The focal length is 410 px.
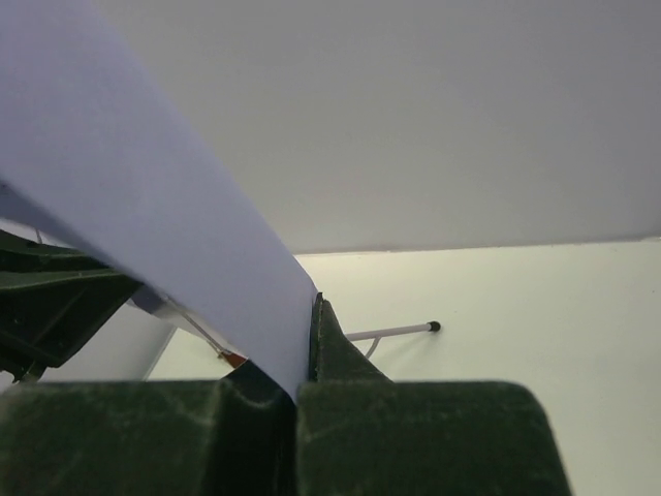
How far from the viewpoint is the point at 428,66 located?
63.1 cm

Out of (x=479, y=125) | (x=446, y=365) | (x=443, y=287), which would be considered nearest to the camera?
(x=479, y=125)

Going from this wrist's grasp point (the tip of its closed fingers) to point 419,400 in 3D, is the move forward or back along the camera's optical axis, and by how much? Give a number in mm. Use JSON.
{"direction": "back", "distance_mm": 116}

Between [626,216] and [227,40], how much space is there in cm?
77.6

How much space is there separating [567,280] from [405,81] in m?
0.470

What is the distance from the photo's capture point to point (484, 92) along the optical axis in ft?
2.085

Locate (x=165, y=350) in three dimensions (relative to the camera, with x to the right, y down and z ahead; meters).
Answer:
(-0.447, 0.268, 1.076)

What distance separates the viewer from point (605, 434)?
570 millimetres

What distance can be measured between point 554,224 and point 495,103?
290 millimetres

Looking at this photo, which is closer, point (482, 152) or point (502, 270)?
point (482, 152)

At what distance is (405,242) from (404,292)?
135 mm

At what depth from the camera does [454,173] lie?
0.768 m

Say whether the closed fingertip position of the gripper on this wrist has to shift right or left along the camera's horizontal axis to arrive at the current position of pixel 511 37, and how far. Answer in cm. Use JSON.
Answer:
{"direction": "right", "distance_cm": 25.7}

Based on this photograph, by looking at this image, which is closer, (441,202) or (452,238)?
(441,202)

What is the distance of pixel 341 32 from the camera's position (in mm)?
633

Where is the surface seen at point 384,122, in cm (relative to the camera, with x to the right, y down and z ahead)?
(9.3, -23.1, 73.1)

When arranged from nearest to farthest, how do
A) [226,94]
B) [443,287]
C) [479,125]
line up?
[479,125] → [226,94] → [443,287]

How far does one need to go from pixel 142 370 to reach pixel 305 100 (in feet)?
2.698

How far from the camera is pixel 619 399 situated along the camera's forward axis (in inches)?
23.30

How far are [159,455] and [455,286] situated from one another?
0.858m

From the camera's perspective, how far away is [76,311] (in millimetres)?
272

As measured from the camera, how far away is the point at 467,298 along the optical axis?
0.814 m

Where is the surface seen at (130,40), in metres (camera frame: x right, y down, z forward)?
(-0.387, -0.400, 0.766)

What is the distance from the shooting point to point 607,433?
57.0 cm

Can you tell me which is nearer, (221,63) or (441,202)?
(221,63)

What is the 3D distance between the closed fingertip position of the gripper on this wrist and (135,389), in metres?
0.116

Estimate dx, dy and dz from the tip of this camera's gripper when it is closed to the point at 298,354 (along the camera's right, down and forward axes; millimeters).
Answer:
(-2, 4, -58)
